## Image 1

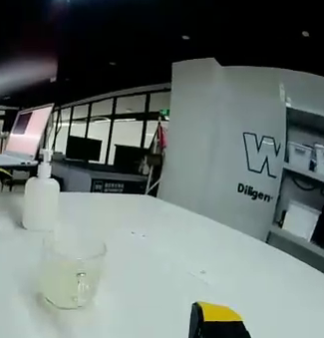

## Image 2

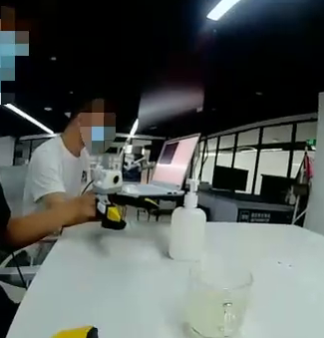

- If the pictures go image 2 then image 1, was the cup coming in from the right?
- yes
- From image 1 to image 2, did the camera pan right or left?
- left
